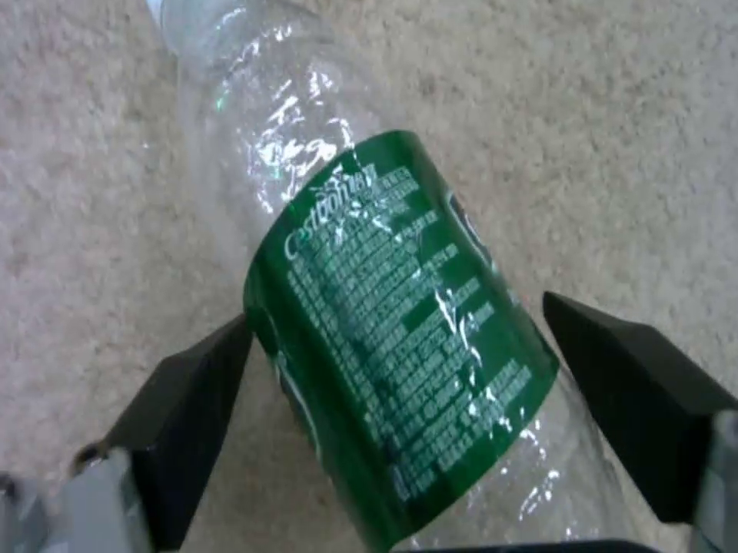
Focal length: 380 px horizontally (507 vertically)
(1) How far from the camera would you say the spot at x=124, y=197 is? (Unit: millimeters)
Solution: It's roughly 120 mm from the lens.
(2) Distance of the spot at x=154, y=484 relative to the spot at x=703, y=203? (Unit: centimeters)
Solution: Around 22.8 cm, point to point.
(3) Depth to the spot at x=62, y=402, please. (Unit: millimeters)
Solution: 106 mm from the camera.
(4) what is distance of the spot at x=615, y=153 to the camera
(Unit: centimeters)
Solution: Maybe 16.9 cm.
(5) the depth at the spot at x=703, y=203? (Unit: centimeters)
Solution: It's about 17.5 cm away.
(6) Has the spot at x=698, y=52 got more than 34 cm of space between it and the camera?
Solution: No.
